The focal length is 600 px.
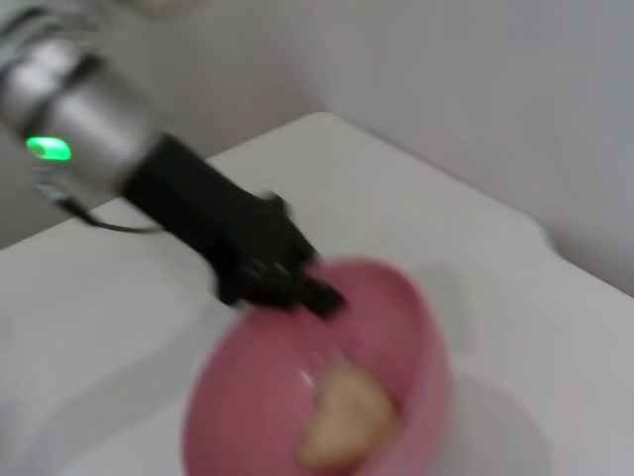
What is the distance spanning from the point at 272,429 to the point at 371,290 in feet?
0.36

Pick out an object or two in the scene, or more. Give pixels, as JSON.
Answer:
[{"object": "pastry", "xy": [348, 418]}, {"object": "bowl", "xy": [234, 398]}]

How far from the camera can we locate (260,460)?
370 millimetres

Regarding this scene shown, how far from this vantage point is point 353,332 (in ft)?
1.30

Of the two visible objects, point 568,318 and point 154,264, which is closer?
point 568,318

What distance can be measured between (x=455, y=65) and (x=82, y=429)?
16.78 inches

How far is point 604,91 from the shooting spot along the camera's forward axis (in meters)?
0.42

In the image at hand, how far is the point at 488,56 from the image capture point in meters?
0.49

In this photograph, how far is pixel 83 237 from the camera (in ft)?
2.22

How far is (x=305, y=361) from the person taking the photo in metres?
0.40

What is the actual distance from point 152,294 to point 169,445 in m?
0.18

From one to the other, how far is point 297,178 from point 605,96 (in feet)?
1.15

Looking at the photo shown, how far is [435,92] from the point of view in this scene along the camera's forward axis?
579mm

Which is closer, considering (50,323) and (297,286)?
(297,286)

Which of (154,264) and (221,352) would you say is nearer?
(221,352)

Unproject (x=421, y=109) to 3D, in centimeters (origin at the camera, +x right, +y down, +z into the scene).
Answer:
(10.0, -13.2, 61.2)

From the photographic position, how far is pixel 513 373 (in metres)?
0.41

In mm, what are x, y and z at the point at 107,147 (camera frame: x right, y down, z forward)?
(-112, -48, 313)
